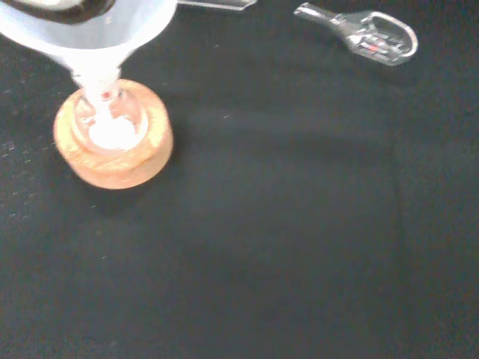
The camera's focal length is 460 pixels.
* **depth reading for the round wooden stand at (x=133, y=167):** 12.6 inches
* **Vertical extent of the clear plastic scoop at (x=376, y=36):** 0.8 inches
